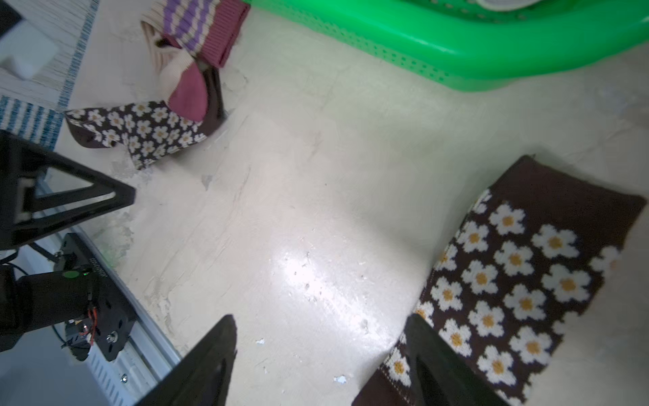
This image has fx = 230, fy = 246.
Q: whats the distance to the green plastic basket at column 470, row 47 from the gripper fingers
A: 0.117 m
